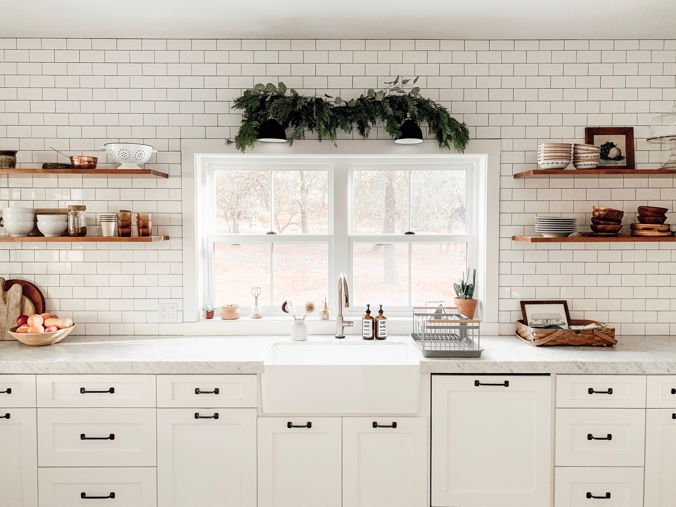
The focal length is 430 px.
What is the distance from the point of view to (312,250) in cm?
297

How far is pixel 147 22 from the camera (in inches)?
97.8

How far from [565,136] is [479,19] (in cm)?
90

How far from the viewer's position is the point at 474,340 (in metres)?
2.61

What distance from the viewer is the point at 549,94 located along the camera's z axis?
8.87 ft

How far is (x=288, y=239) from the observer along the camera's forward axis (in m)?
2.94

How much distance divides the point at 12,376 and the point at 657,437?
334 centimetres

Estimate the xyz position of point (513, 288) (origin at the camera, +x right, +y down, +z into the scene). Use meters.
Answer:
(1.13, 0.23, 2.78)

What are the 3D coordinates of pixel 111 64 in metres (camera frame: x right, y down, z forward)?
(-1.41, -1.18, 2.69)

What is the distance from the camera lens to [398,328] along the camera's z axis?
280 cm

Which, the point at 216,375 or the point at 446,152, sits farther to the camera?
the point at 446,152

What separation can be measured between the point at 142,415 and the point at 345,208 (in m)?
1.69

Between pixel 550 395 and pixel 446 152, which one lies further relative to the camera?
pixel 446 152

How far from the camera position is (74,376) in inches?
87.8

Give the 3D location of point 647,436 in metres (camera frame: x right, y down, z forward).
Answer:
(1.60, 0.95, 2.23)

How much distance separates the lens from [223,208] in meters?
2.97

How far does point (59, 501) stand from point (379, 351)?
1895 millimetres

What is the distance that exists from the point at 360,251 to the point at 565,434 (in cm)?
158

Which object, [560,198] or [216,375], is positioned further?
[560,198]

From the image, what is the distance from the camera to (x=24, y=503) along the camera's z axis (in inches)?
88.6

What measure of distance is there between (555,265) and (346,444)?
5.63ft
